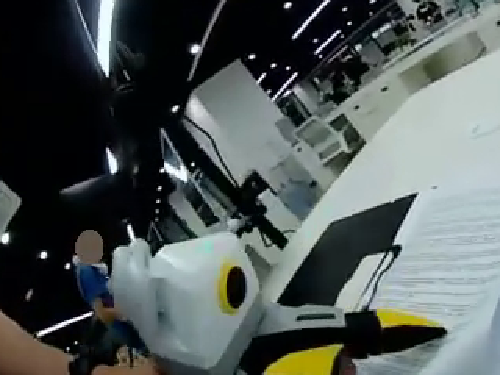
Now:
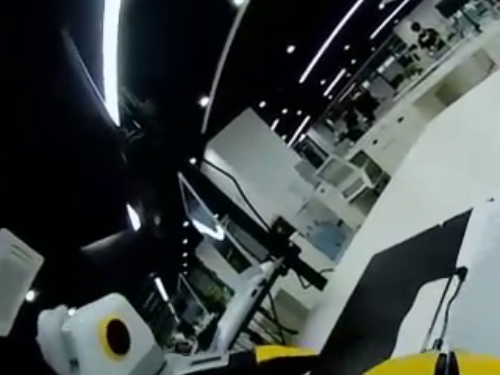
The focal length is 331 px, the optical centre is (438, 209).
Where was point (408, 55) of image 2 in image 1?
[404, 24]
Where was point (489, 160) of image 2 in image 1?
[447, 147]
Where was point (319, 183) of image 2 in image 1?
[297, 142]
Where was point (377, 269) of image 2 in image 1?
[332, 235]
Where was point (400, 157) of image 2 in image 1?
[376, 127]
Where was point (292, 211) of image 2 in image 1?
[268, 167]
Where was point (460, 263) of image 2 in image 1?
[396, 241]
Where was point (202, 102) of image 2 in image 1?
[192, 49]
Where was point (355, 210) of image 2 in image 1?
[328, 172]
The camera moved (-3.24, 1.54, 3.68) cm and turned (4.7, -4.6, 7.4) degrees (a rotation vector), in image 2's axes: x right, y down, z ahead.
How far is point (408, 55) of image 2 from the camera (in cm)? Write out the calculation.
Same point in image 1: (404, 24)
Lens distortion: too large to triangulate
Depth ≈ 535.3 cm
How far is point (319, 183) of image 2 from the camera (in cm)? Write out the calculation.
Same point in image 1: (297, 142)
Lens distortion: too large to triangulate
Depth ≈ 349.4 cm
